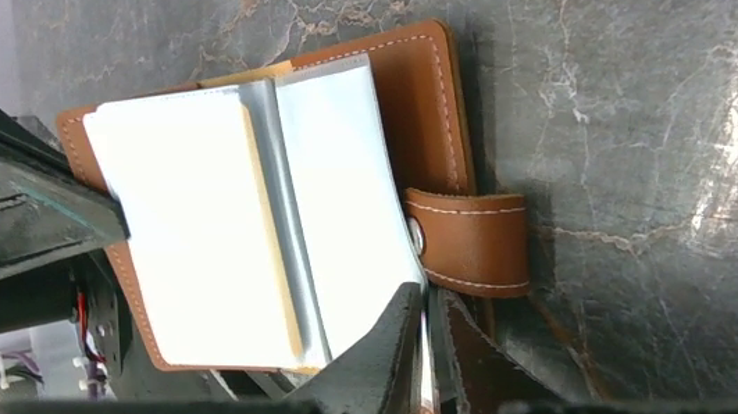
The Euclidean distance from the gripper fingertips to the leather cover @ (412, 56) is 5.8 cm.
